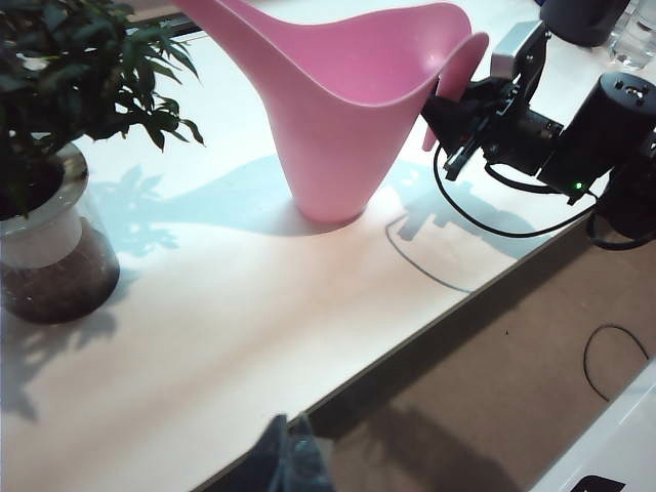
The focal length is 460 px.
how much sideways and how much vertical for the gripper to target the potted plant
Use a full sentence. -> To point right at the potted plant, I need to shift 11.4 centimeters to the left and 4.7 centimeters up.
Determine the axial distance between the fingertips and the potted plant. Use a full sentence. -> Only counting the approach direction, the potted plant is forward of the fingertip plane by 16.9 centimeters.
